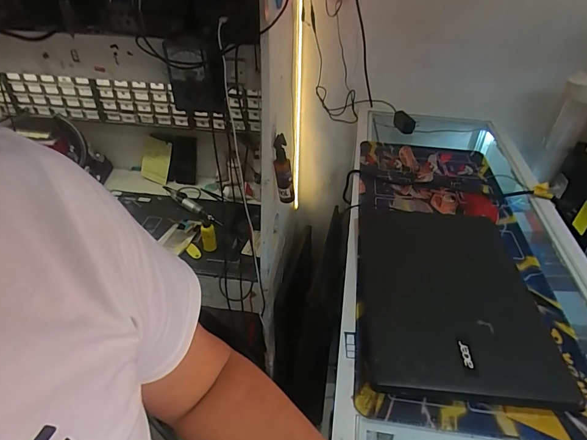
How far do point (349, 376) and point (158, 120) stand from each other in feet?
3.169

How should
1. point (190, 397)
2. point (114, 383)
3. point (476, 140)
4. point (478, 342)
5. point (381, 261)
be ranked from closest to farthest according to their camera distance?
point (114, 383) < point (190, 397) < point (478, 342) < point (381, 261) < point (476, 140)

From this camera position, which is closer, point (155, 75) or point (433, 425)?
point (433, 425)

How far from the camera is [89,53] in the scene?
89.1 cm

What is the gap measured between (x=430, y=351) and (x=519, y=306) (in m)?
0.183

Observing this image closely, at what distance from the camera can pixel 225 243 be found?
1.079m

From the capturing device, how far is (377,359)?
45.0 cm

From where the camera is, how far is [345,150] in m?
1.313

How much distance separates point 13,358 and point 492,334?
50.2cm

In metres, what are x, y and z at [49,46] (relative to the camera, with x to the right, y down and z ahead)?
(-0.573, -0.407, 0.893)

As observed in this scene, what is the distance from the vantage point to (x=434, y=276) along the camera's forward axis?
59.1 centimetres

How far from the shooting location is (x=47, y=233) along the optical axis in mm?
189

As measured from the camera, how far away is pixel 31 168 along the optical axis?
195mm

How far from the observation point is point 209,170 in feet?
4.324

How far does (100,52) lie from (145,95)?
0.235 m

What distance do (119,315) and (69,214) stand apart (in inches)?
2.45

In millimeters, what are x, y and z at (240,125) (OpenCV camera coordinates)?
(-154, -277, 1103)

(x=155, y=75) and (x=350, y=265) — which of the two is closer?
(x=350, y=265)

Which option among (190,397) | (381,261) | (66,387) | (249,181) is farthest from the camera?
(249,181)

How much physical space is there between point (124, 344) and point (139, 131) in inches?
49.67

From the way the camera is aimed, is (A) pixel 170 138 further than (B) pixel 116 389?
Yes

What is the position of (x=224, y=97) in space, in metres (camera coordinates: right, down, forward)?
(-0.153, -0.274, 0.843)

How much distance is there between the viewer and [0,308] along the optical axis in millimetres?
166
